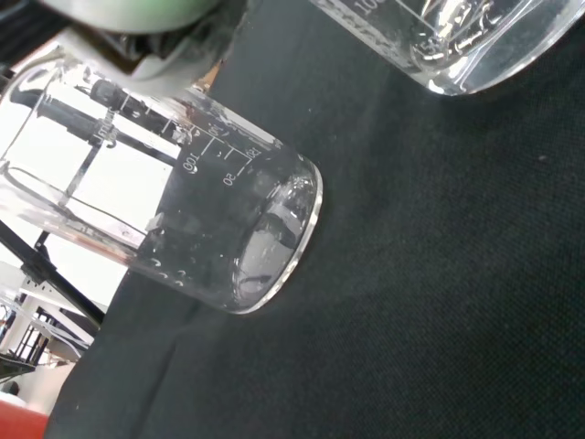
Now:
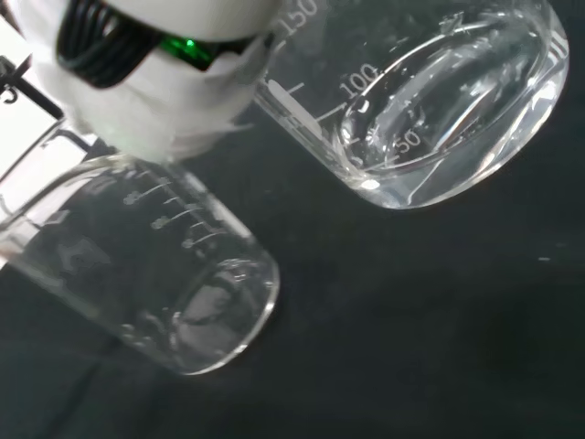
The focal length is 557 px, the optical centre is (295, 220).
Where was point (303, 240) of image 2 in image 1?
[343, 141]
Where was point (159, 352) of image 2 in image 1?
[204, 288]
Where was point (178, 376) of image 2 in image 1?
[240, 315]
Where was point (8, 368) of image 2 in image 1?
[121, 362]
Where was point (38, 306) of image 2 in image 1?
[143, 302]
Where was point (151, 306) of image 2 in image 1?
[175, 235]
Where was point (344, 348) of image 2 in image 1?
[385, 226]
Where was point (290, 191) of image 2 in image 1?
[330, 104]
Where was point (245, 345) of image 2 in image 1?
[293, 263]
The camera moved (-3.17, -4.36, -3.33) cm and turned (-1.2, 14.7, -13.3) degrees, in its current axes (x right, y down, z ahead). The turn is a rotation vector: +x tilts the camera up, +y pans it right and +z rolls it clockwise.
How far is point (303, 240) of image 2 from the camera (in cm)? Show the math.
In image 1: (343, 141)
Lens distortion: small
With the camera's turn undone = (343, 141) rotated by (1.2, -14.7, 13.3) degrees = (219, 125)
Shift in y = 125 - 240 = -115 px
Pixels from centre = 125 - 220 = -95 px
Depth = (focal length * move down - pixels from centre * move ahead) / shift = (557 * (-4.36) - (-95) * (-3.33)) / (-115) = (-2428.52 - 316.35) / (-115) = -2744.87 / (-115) = 23.9 cm
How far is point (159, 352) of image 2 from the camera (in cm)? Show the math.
In image 1: (204, 288)
Lens distortion: small
With the camera's turn undone = (204, 288) rotated by (1.2, -14.7, 13.3) degrees = (35, 239)
Shift in x = 35 - 159 = -124 px
Pixels from centre = 35 - 295 = -260 px
Depth = (focal length * move right - pixels from centre * move ahead) / shift = (557 * (-3.17) - (-260) * (-3.33)) / (-124) = (-1765.69 - 865.8) / (-124) = -2631.49 / (-124) = 21.2 cm
